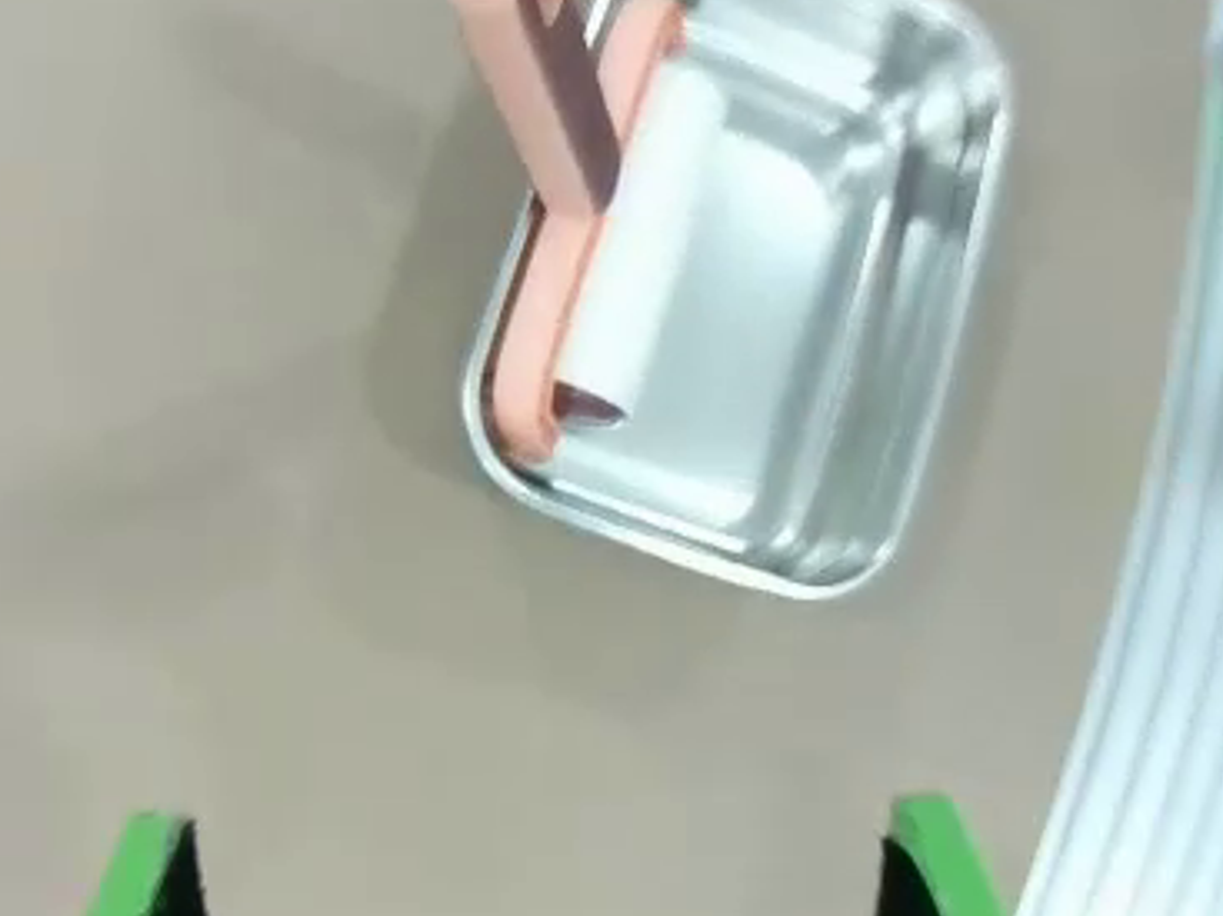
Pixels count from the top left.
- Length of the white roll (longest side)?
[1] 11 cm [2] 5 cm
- [1] 11 cm
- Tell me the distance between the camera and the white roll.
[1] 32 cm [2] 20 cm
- [1] 32 cm
